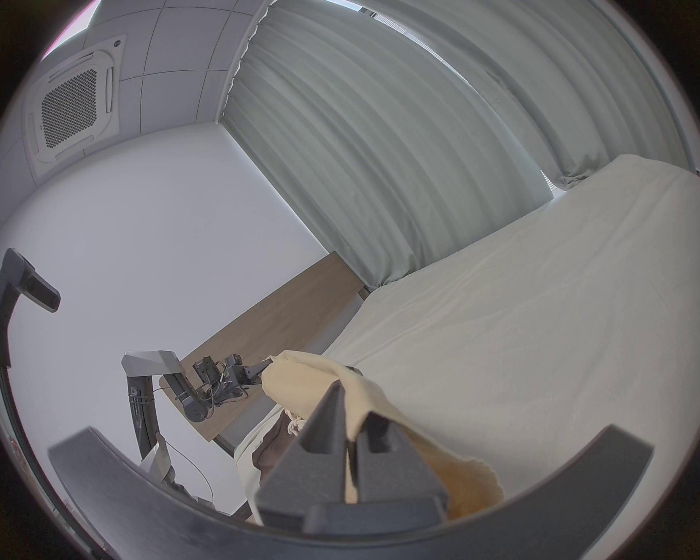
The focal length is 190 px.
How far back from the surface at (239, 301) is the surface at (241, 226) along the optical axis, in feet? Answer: 0.6 ft.
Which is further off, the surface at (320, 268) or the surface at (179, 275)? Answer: The surface at (320, 268).
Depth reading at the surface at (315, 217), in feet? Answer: 4.9 ft.
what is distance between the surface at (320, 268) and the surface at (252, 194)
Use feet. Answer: 2.9 ft.
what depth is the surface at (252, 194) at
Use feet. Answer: 4.7 ft.
